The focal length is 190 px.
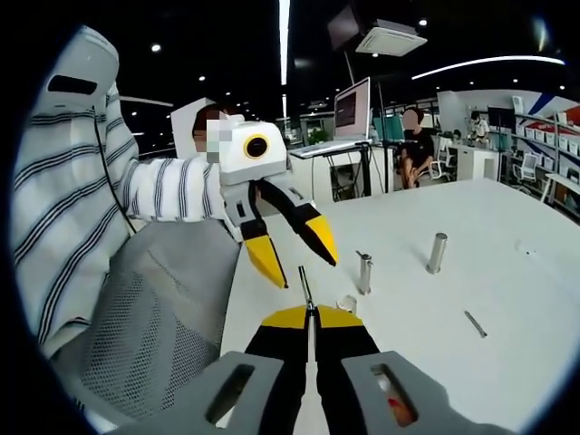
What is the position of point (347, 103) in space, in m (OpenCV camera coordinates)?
(0.191, -0.503, 0.688)

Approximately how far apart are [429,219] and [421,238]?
9.9 cm

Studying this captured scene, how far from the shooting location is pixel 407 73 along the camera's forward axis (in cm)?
124.7

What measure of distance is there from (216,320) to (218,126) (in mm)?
291

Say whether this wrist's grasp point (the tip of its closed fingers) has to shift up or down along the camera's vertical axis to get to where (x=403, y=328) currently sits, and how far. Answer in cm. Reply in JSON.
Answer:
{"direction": "down", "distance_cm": 6.5}

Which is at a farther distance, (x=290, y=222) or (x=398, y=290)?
(x=398, y=290)

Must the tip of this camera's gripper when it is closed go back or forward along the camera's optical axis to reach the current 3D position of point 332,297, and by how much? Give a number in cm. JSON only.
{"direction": "forward", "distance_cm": 12.9}

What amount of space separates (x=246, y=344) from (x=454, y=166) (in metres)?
3.78

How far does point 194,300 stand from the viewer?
0.26m

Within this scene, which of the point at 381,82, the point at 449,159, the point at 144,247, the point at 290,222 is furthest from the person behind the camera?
the point at 449,159

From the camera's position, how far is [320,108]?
14.600 ft

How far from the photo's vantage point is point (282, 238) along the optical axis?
0.44m

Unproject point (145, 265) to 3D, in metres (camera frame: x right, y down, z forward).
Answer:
(-0.241, 0.066, 0.216)

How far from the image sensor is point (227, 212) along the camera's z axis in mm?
180

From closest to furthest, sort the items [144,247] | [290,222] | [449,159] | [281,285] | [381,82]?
[281,285] < [290,222] < [144,247] < [381,82] < [449,159]

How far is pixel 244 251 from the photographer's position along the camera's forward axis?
0.41 metres

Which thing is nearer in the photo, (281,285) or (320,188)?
(281,285)

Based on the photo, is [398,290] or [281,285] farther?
[398,290]

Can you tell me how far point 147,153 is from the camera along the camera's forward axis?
3775 mm

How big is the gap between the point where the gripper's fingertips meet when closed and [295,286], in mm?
166

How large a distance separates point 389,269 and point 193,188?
1.099 feet

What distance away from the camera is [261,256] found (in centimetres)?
14.8

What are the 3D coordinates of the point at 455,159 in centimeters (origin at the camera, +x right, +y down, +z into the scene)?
(268.6, -109.8, 245.1)

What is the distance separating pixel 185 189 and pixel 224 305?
8.36 inches

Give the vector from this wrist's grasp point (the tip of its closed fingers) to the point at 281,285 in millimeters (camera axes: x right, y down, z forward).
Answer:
(-20, -13, 17)

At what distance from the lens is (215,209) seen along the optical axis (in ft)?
0.89

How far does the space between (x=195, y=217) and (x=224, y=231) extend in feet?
0.46
